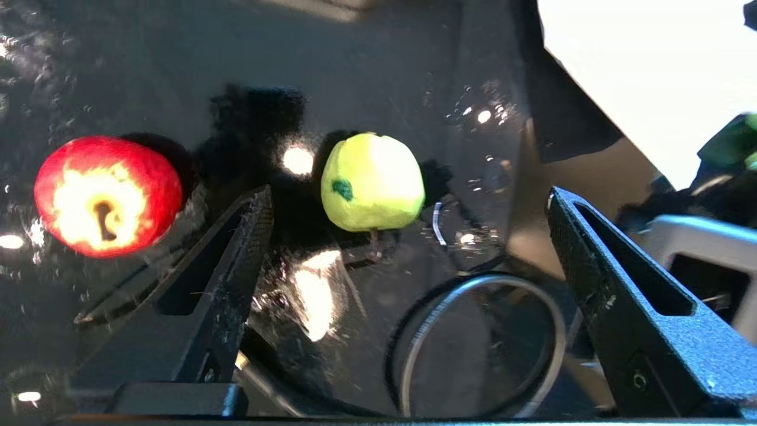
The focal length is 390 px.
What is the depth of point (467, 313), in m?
0.179
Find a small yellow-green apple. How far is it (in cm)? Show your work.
Position in the image: (372, 181)
Opposite edges: (338, 226), (406, 145)
Size in the image = sqrt((406 - 338)**2 + (226 - 145)**2) = 106 px
True size ~ 3.5 cm
Distance from the camera = focal length * true size / size in the image = 390 * 3.5 / 106 = 12.9 cm
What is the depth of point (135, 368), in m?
0.062
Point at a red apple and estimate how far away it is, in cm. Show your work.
Position in the image: (107, 194)
Opposite edges: (75, 250), (136, 143)
Size in the image = sqrt((136 - 75)**2 + (250 - 143)**2) = 123 px
True size ~ 3.3 cm
Distance from the camera = focal length * true size / size in the image = 390 * 3.3 / 123 = 10.5 cm
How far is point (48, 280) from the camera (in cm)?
12.8
